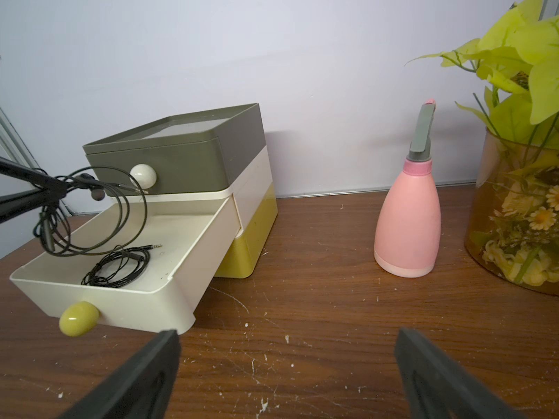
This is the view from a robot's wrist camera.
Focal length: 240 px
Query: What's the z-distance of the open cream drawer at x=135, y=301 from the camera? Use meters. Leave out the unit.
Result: 0.215
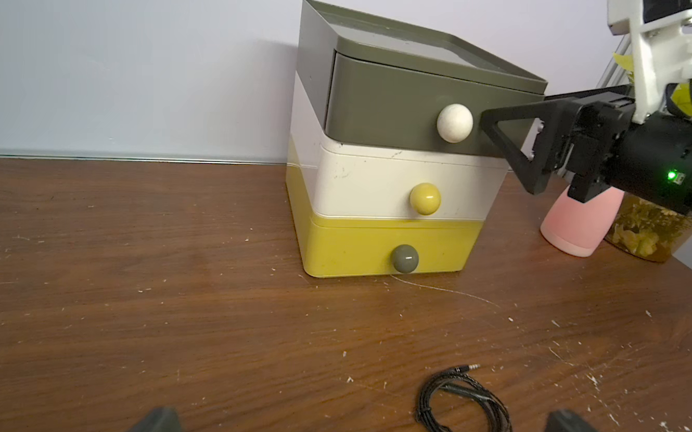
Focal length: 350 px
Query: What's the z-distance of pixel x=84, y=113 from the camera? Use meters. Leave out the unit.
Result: 0.467
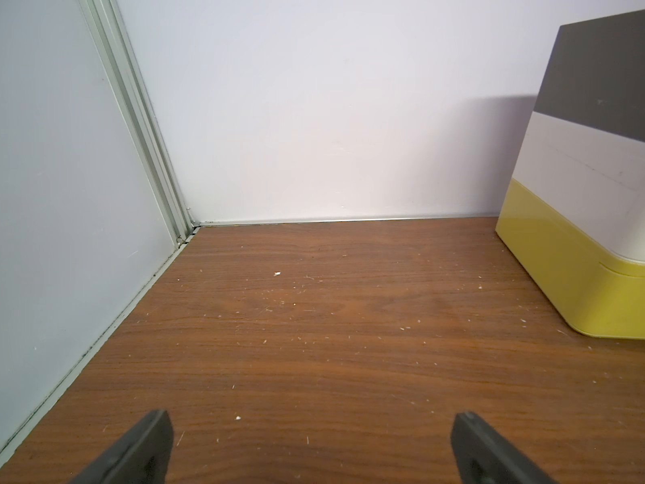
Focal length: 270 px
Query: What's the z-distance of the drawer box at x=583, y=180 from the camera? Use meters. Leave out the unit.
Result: 0.245
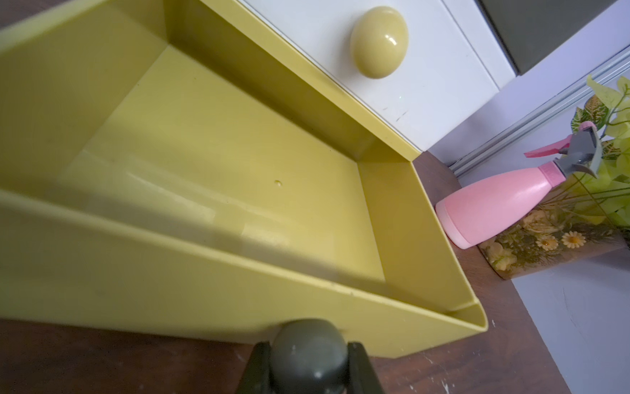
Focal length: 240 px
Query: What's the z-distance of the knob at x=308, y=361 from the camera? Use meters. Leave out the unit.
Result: 0.072
